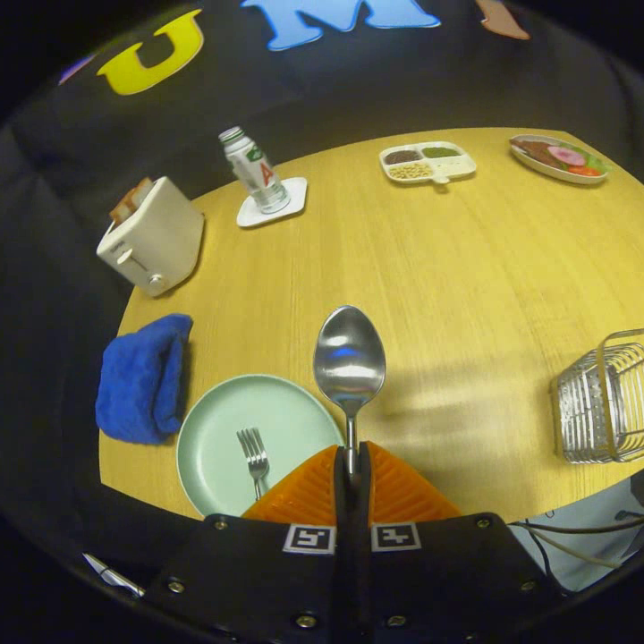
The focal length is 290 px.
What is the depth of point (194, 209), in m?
0.48
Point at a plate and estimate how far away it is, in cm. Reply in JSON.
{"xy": [222, 447], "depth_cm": 26.9}
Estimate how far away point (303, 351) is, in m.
0.31
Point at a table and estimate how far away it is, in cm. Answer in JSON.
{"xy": [490, 268], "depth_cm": 30.9}
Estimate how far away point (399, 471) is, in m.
0.11
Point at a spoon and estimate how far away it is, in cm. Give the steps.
Position in the image: (351, 362)
Endpoints: (326, 397), (384, 377)
Apparent size = √((384 - 326)² + (397 - 377)²) = 61 px
True size ≈ 3.3 cm
Distance from the camera = focal length × true size / apparent size = 290 × 3.3 / 61 = 15.7 cm
